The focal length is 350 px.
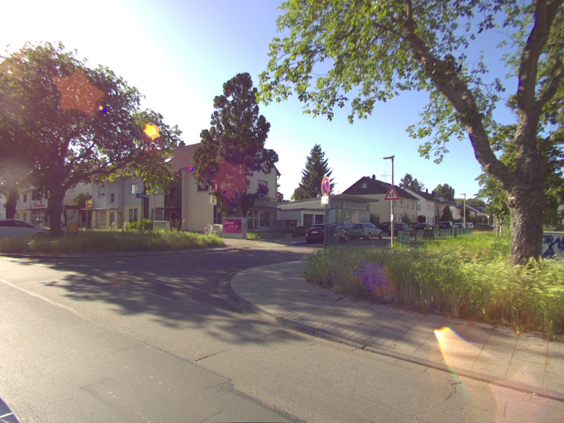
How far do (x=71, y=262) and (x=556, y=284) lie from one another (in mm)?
14499

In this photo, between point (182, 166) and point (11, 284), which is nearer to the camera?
point (11, 284)

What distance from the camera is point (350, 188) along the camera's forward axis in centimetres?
6551

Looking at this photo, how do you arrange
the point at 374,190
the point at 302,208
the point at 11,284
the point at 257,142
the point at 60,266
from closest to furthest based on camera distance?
the point at 11,284 < the point at 60,266 < the point at 257,142 < the point at 302,208 < the point at 374,190

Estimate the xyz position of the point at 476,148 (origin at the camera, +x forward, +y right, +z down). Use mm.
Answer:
(6308, 3329, -1049)

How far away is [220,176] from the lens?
27847 millimetres

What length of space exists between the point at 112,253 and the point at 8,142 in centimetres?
897

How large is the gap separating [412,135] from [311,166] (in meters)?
49.7

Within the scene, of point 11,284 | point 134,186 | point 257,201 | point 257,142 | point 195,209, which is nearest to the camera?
point 11,284

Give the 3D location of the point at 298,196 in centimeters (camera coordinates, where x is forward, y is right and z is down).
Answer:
(5991, 277, -256)

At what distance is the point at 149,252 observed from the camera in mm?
16354

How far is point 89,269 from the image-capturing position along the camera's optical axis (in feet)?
34.4

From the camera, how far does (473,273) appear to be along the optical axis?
19.2 feet

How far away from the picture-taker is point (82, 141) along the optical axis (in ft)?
63.4

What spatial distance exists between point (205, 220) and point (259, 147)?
943 centimetres

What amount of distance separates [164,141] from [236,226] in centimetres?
861

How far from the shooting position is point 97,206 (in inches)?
1761

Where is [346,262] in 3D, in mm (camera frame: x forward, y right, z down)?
(8782, 1566, 1215)

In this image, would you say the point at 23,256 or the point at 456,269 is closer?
the point at 456,269

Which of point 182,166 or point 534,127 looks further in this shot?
point 182,166

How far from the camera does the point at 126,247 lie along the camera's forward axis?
16068 millimetres

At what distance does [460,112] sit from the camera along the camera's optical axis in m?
6.21

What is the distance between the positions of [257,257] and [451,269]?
30.0 ft
